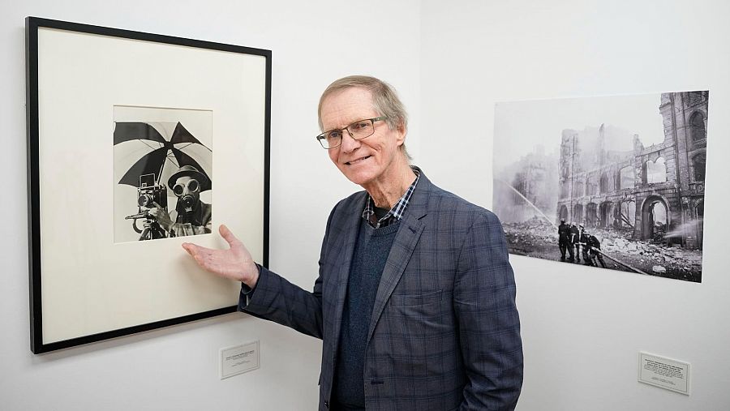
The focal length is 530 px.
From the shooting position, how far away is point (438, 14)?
2.00 metres

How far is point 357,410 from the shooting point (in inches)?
51.8

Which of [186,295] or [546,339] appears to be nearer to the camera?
[186,295]

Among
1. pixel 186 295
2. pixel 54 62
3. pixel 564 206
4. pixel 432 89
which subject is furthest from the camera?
pixel 432 89

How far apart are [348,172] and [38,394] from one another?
868 millimetres

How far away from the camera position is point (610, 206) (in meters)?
1.58

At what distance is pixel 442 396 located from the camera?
48.5 inches

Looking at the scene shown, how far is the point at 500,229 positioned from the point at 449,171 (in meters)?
0.78

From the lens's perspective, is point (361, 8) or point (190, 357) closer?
point (190, 357)

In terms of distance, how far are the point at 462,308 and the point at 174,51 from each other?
931 millimetres

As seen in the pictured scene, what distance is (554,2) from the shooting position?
1679mm

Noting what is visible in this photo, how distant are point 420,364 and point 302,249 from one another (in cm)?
64

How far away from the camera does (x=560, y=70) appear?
1670 mm

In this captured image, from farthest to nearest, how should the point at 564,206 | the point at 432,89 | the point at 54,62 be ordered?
the point at 432,89 > the point at 564,206 > the point at 54,62

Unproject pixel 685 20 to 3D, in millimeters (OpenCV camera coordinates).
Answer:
(860, -496, 1421)

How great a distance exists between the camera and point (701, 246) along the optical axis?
1.42 metres

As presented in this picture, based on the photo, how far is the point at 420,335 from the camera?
122cm

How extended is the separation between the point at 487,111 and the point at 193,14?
3.34 feet

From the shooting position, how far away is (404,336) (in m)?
1.22

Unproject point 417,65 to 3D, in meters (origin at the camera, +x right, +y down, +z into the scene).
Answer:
(0.20, -0.55, 2.08)

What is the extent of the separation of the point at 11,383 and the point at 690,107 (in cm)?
178

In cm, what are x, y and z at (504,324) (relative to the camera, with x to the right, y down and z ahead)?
(31, 27, 118)

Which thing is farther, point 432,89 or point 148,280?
point 432,89
